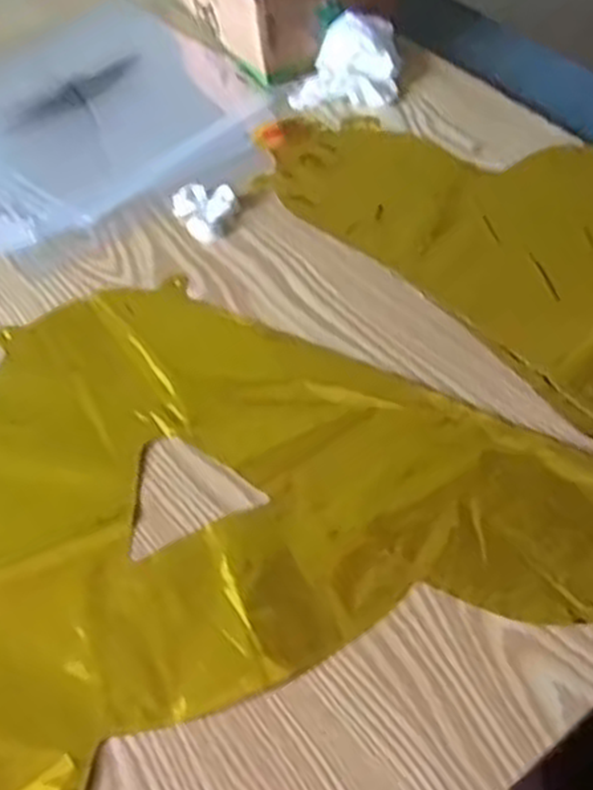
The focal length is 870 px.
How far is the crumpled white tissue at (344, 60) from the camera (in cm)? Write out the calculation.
Edge pixels: (288, 96), (398, 95)
Physical size ≈ 8.3 cm
Apparent size = sqrt((398 - 288)^2 + (96 - 95)^2) = 110 px
Distance = focal length * physical size / apparent size = 870 * 8.3 / 110 = 65.6 cm
